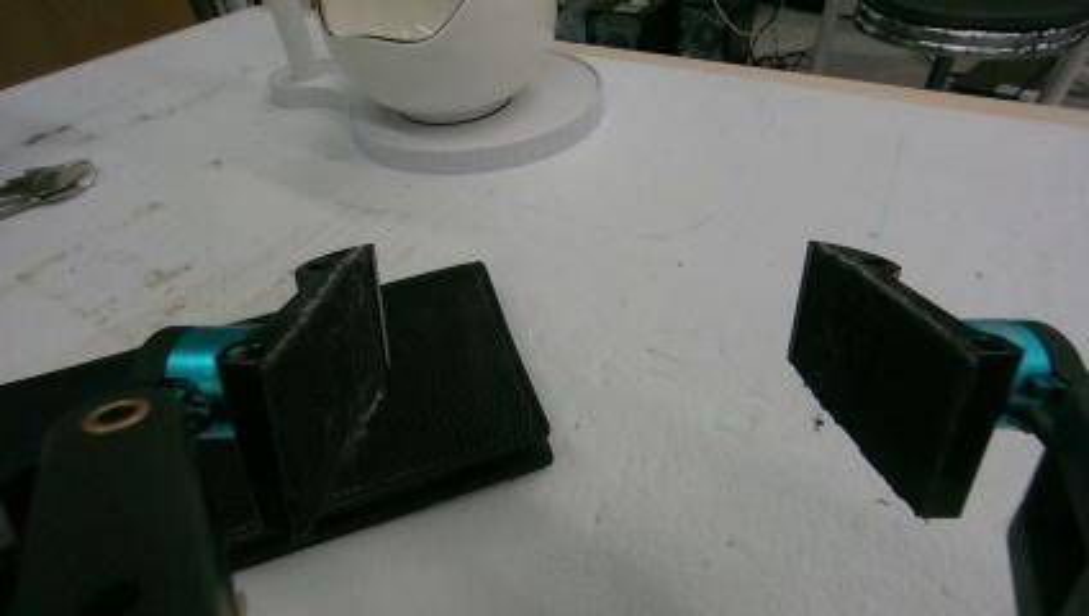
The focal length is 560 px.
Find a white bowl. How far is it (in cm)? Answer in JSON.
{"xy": [440, 57], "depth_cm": 28.4}
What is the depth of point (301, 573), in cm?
15.9
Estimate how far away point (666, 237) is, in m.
0.260
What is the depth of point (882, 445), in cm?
8.7
